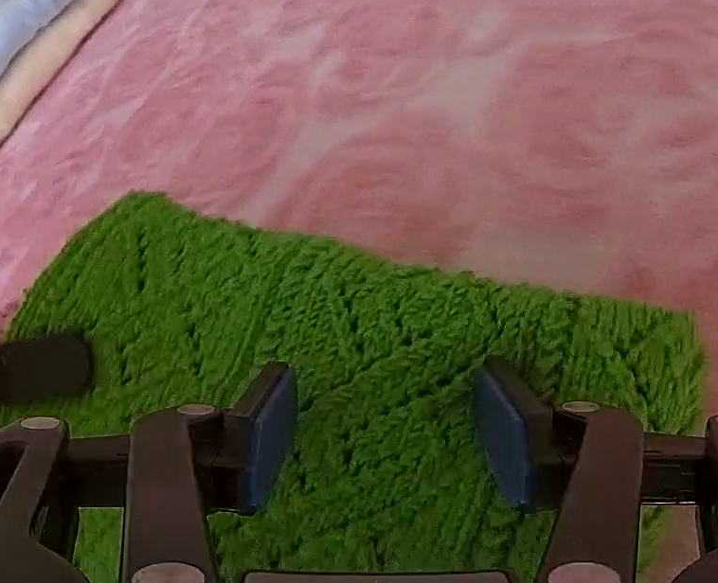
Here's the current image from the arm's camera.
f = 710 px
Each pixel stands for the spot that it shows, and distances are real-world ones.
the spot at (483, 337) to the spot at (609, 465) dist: 6.8 centimetres
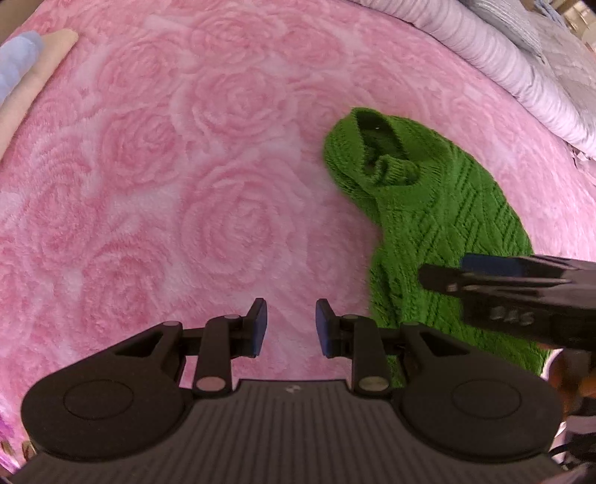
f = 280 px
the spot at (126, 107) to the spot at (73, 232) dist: 14.0 centimetres
